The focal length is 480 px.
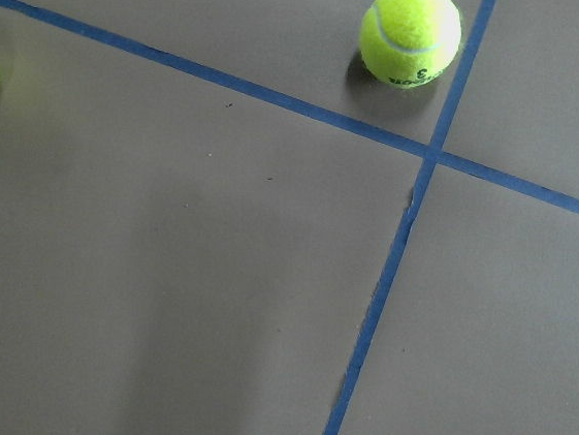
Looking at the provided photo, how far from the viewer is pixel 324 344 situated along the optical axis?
358 millimetres

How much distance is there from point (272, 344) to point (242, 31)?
242 mm

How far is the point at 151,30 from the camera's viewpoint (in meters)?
0.375

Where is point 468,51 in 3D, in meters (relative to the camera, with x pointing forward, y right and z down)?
(0.364, 0.137, -0.127)

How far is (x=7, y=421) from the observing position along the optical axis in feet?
1.196

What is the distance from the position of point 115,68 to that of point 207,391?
25.8cm

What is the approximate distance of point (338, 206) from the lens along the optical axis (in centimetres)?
36.3

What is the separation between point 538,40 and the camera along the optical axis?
363mm

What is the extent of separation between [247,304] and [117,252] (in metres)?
0.107

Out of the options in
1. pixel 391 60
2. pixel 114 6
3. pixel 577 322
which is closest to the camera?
pixel 391 60

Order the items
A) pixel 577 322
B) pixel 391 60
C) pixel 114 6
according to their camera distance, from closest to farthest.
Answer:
pixel 391 60, pixel 577 322, pixel 114 6

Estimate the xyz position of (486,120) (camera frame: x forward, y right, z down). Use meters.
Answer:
(0.361, 0.150, -0.074)

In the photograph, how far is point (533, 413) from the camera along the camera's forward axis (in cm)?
35.0

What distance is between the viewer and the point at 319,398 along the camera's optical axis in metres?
0.356

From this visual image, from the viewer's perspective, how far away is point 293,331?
359 millimetres

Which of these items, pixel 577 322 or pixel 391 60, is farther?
pixel 577 322

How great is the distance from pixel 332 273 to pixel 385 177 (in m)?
0.083

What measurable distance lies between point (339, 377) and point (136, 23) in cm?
31.4

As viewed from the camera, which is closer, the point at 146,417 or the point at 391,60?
the point at 391,60

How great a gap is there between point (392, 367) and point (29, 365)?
27.6 centimetres

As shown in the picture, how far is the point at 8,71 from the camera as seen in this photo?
37.9 centimetres

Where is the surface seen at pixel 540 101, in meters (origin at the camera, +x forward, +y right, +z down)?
(0.360, 0.191, -0.088)
